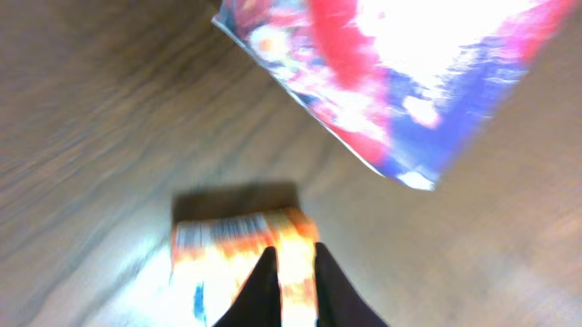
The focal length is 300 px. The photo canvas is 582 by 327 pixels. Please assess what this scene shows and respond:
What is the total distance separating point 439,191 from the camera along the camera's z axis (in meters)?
0.214

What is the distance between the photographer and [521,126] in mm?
225

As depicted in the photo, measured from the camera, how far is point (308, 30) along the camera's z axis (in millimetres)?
106

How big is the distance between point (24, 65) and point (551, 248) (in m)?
0.409

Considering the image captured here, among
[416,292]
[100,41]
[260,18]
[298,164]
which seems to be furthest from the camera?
[416,292]

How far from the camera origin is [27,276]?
0.144 m

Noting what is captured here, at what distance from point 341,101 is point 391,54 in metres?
0.026

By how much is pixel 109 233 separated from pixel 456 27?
0.611ft

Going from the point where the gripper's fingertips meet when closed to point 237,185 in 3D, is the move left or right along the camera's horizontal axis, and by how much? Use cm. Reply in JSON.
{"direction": "left", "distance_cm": 2.8}

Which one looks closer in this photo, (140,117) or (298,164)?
(140,117)

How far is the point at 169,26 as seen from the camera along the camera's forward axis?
0.137 metres

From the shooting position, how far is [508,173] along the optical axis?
232 millimetres

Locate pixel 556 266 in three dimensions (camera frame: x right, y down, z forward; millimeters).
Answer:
(262, 102, 285)

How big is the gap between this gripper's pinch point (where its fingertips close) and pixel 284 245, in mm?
55

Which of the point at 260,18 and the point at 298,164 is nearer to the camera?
the point at 260,18

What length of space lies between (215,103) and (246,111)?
0.056ft

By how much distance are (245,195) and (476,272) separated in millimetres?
216

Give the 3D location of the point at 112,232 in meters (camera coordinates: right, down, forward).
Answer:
(-0.091, 0.037, 0.151)

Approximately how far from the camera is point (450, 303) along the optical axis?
25.0 cm

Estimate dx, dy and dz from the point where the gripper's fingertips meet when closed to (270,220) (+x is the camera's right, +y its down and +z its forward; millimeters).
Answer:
(-10, -3, 69)

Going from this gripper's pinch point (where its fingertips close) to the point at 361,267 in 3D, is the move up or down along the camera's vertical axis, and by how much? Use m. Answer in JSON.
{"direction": "down", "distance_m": 0.040}

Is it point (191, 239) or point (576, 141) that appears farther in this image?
point (576, 141)

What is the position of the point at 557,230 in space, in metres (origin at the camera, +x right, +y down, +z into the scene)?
(0.250, 0.063, 0.271)

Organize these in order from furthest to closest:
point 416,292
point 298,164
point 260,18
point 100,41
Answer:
point 416,292, point 298,164, point 100,41, point 260,18

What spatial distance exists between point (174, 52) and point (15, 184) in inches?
3.73

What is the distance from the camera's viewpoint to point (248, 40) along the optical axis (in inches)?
4.33

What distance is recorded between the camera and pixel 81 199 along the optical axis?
0.143 meters
